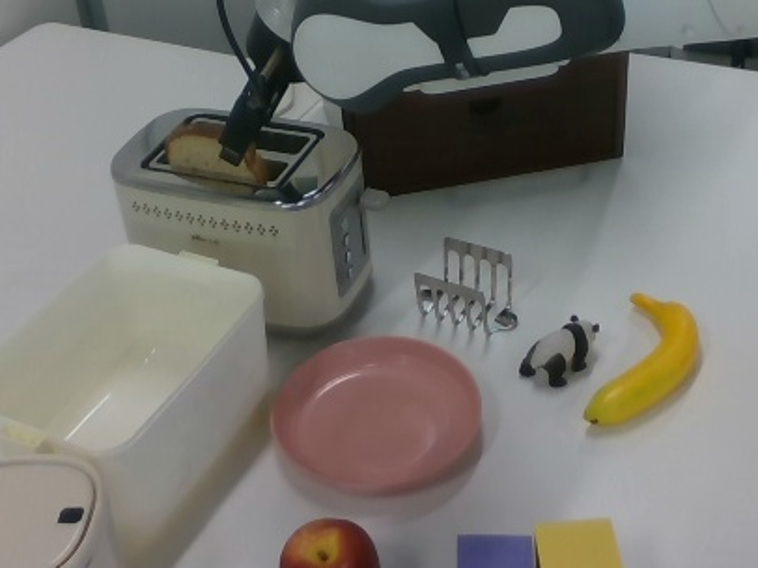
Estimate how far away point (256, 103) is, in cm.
99.6
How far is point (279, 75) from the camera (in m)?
0.995
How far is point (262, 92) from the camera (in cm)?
100.9
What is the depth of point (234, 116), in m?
1.001
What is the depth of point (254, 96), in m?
1.002
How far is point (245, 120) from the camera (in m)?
1.000
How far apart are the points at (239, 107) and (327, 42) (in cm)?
21.4
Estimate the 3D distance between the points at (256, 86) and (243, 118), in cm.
3.3
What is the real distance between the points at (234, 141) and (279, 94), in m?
0.059
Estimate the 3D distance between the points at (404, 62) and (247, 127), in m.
0.260
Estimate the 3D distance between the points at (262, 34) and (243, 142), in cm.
10.2
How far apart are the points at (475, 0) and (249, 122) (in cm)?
32.2
